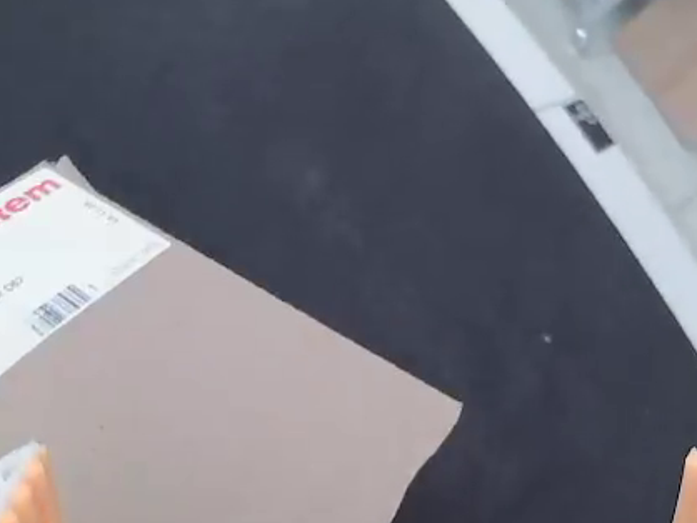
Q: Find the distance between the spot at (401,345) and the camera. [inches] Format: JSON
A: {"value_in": 16}
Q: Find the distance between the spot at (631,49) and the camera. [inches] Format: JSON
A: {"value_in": 116}
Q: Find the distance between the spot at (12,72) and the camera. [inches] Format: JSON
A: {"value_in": 14}
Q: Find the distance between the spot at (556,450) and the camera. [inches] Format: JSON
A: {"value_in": 18}
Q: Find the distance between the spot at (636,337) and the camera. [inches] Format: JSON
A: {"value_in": 22}
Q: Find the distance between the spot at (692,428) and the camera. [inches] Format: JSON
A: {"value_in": 22}
